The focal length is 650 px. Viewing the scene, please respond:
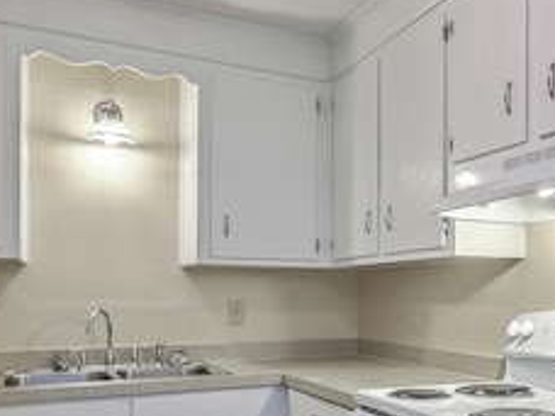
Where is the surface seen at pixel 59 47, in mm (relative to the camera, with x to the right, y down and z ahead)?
(-779, -574, 2774)

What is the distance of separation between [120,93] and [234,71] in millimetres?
518

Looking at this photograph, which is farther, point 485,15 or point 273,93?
point 273,93

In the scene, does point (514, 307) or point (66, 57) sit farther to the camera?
point (66, 57)

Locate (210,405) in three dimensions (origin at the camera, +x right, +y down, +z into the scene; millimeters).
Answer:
(-238, 745, 2445)

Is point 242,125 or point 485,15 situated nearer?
point 485,15

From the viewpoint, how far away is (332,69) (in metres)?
3.10

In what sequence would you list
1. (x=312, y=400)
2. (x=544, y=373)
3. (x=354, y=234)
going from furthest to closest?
1. (x=354, y=234)
2. (x=312, y=400)
3. (x=544, y=373)

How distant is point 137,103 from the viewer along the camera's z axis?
3.13m

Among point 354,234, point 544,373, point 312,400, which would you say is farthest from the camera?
point 354,234

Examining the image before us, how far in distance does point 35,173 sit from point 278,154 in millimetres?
990

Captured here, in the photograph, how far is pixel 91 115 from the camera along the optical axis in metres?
3.05

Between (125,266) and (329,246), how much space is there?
2.93 ft

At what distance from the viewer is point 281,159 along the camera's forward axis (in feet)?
9.81

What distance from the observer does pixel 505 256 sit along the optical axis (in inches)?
85.6

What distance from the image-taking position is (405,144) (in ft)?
7.94

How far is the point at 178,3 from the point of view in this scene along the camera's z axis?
291 cm

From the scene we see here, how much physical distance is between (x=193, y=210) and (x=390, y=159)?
0.90m

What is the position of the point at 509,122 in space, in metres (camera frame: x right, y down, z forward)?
(0.68, -0.25, 1.87)

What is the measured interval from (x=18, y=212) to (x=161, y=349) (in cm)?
79

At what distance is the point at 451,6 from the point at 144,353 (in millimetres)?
1898

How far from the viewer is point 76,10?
2.81 metres

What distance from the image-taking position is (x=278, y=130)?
3.01m
